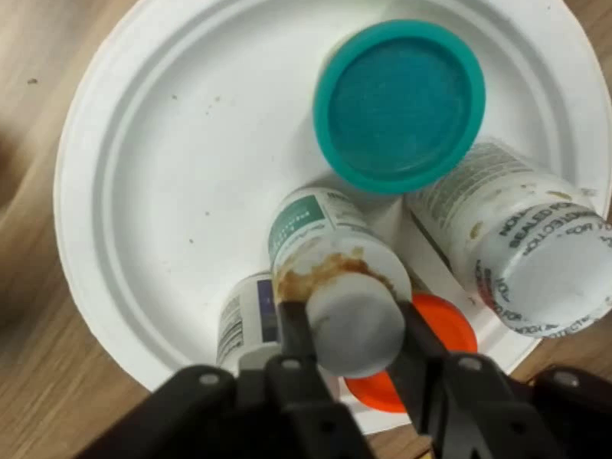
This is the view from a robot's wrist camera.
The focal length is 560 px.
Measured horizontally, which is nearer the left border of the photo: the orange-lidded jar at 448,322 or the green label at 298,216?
The green label
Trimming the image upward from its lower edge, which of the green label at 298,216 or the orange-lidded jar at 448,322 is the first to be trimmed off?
The orange-lidded jar
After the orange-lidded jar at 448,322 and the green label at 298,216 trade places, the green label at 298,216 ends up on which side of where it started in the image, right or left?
Right
